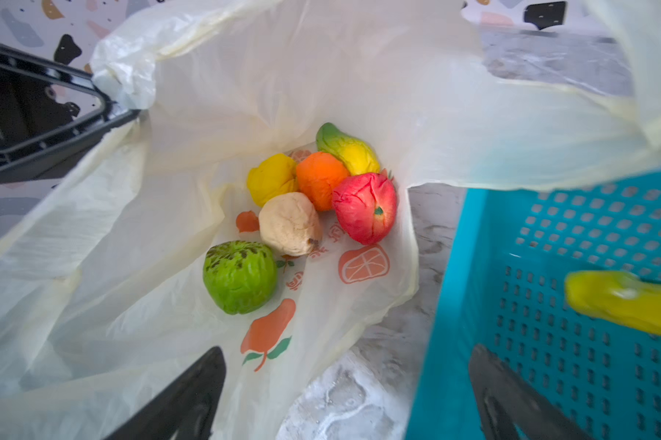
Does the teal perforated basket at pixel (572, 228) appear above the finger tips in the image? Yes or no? yes
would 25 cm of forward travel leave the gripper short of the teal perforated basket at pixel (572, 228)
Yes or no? no
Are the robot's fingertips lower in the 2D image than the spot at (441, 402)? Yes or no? no
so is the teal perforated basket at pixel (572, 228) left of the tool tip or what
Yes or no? no
